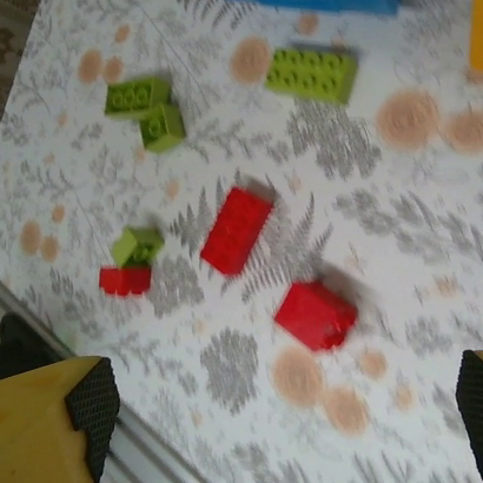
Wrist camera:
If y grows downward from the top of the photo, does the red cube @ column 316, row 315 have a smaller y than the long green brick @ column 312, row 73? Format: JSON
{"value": "no"}
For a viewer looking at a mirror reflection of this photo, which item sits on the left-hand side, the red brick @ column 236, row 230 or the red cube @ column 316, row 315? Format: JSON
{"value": "the red cube"}
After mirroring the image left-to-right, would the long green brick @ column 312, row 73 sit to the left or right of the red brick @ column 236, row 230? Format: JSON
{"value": "left"}
